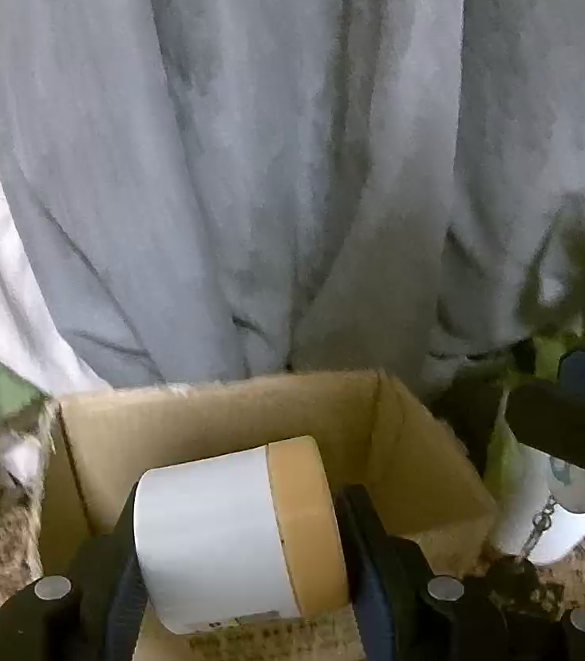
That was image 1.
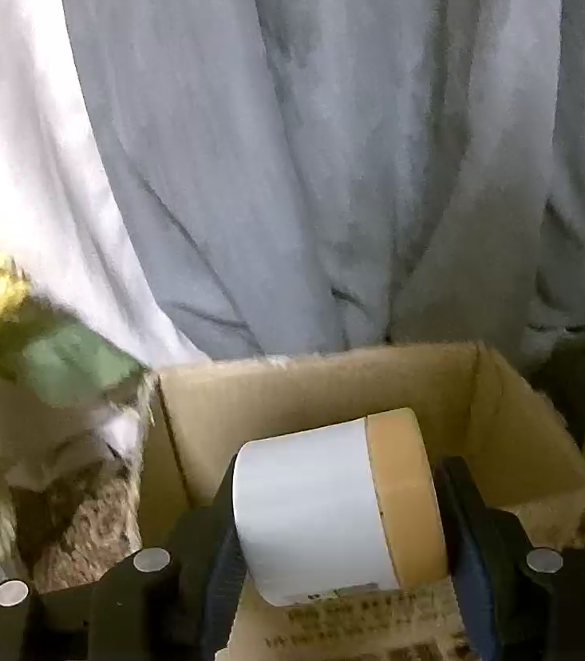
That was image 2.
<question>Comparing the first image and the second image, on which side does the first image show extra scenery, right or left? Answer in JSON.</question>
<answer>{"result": "right"}</answer>
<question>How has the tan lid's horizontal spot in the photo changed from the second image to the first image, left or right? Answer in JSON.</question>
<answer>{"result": "left"}</answer>
